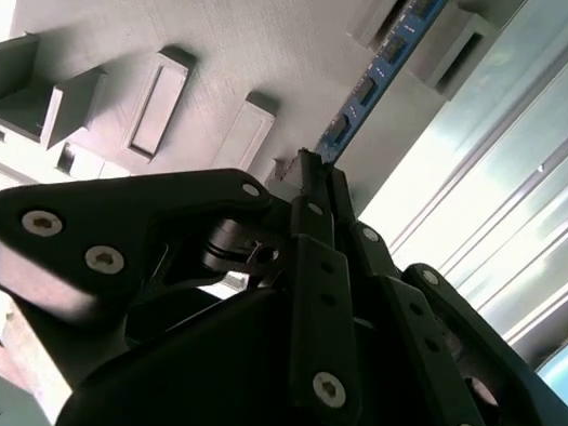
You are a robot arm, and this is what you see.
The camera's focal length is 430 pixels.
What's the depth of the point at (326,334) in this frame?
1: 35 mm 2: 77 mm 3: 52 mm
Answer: 2
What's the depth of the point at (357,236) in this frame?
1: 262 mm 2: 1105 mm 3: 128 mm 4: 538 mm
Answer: 3
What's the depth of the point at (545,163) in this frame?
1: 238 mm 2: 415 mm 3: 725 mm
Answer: 1
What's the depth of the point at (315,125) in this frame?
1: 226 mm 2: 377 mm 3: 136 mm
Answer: 1
